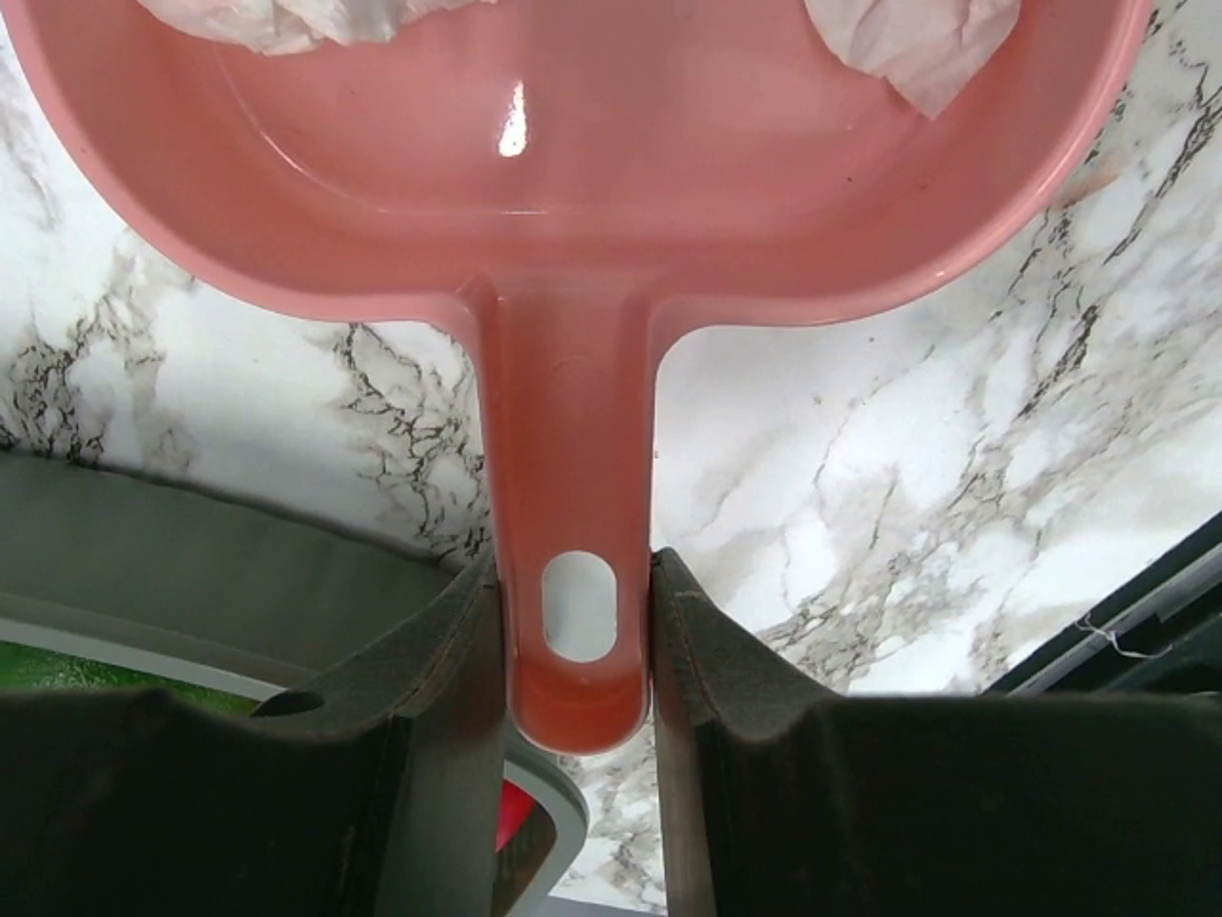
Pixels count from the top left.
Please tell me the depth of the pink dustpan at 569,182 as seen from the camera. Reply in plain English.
The estimated depth of the pink dustpan at 569,182 from the camera is 13 cm.
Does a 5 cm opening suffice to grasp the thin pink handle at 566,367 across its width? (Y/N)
Y
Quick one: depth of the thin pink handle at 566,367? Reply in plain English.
The camera's distance to the thin pink handle at 566,367 comes out to 11 cm.
